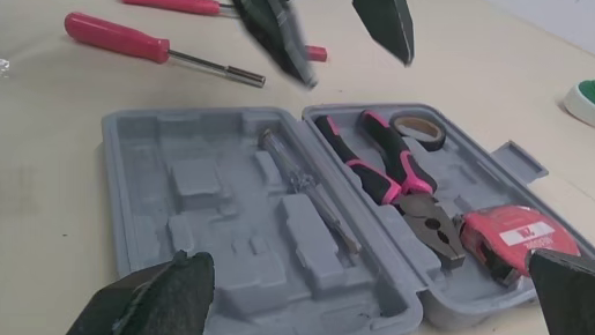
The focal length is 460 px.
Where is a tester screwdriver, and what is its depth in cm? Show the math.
Position in the image: (89, 30)
Edges: (65, 22), (264, 82)
Apparent span = √((264 - 65)² + (82 - 22)²) = 208 px
True span ≈ 17.3 cm
Distance from the camera = focal length × true span / apparent span = 460 × 17.3 / 208 = 38.3 cm
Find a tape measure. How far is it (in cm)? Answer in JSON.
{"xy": [501, 233], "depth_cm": 25.0}
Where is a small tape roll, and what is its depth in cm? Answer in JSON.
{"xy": [428, 132], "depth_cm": 35.7}
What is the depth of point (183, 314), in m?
0.080
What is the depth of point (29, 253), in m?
0.206
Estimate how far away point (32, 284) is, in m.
0.194
